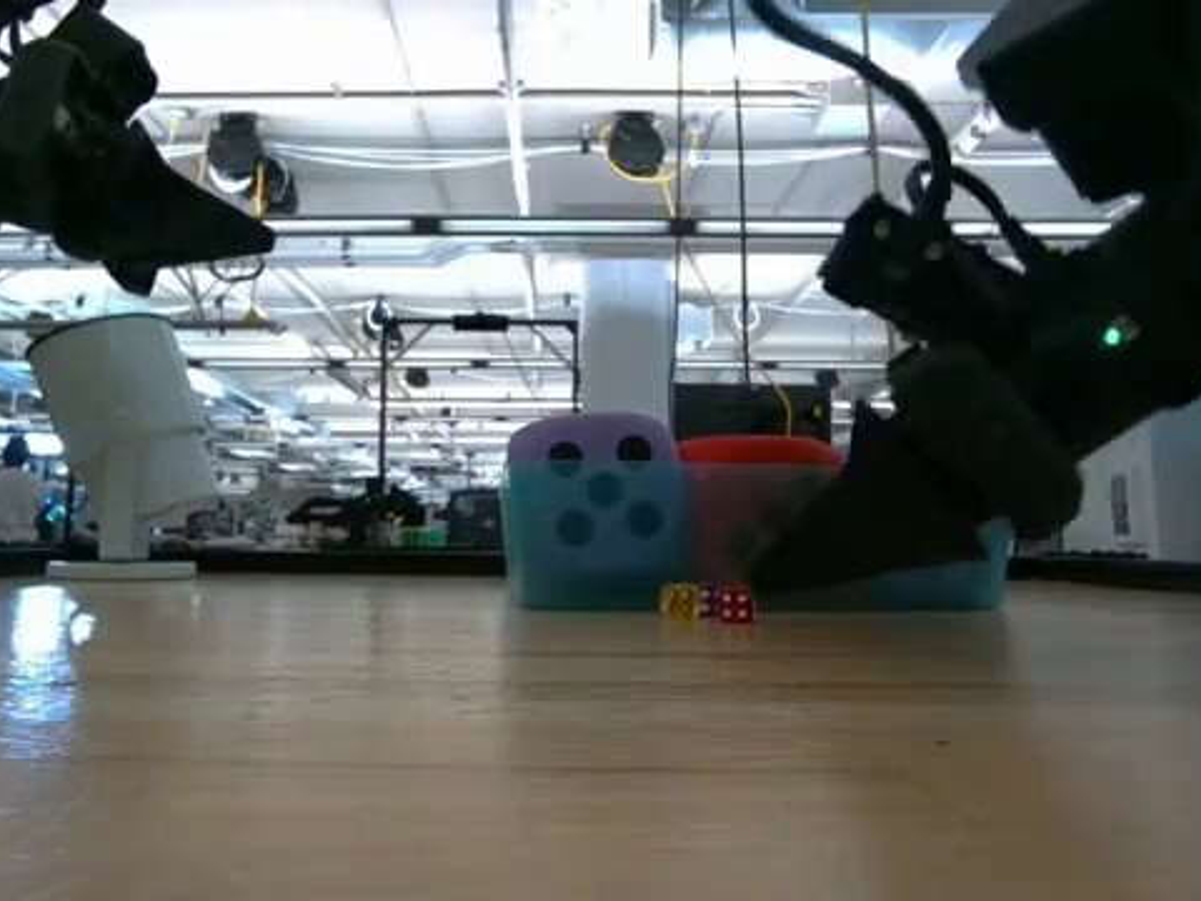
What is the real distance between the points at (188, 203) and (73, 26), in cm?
9.6
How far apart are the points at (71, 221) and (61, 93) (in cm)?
10.9
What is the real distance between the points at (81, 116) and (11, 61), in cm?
7.1
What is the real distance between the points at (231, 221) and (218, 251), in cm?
2.0
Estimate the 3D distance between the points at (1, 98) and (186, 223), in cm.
9.6
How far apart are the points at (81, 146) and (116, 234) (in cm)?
4.0
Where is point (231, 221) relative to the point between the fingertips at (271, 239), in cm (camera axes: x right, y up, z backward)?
-1.6, 0.5, 1.4
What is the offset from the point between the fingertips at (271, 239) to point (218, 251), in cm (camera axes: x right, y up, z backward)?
-2.6, -0.7, 0.3
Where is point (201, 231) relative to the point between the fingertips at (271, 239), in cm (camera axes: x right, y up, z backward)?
-2.8, -0.1, 2.0
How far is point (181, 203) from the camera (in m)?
0.406
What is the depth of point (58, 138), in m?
0.343
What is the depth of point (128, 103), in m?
0.435
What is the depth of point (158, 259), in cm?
42.2
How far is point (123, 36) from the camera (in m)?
0.399
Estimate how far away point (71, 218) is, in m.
0.417
